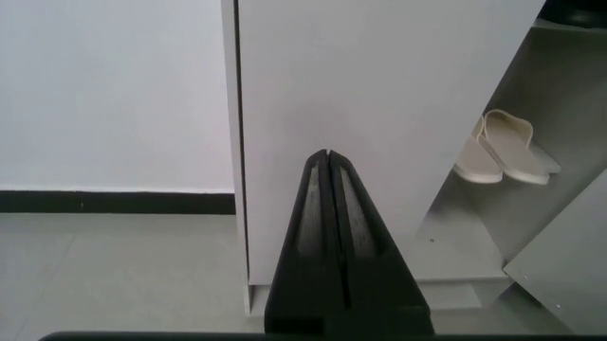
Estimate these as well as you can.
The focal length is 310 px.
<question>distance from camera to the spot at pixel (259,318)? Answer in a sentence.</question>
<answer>The camera depth at the spot at pixel (259,318) is 23.1 inches.</answer>
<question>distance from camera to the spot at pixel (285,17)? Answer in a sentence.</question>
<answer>The camera depth at the spot at pixel (285,17) is 8.5 inches.</answer>
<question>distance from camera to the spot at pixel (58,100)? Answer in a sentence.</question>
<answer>The camera depth at the spot at pixel (58,100) is 21.1 inches.</answer>
